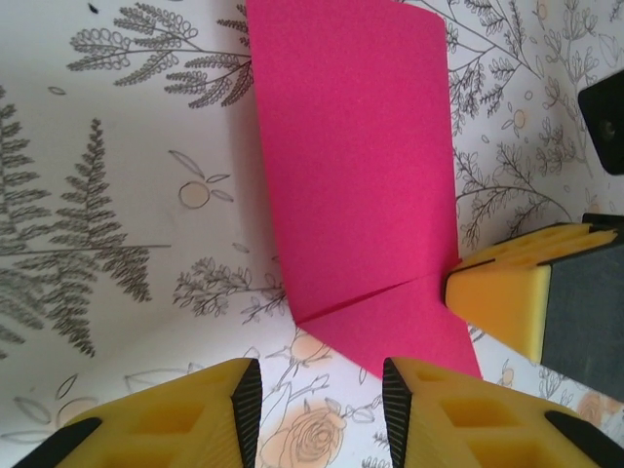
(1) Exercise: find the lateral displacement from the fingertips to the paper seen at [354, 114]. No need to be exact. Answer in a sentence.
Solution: Taken left-right from the claw, the paper seen at [354, 114] is located 1cm right.
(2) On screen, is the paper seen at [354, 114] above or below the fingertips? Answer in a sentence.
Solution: The paper seen at [354, 114] appears above the fingertips in the frame.
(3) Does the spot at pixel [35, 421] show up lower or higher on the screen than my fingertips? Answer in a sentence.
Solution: The spot at pixel [35, 421] is lower in the image.
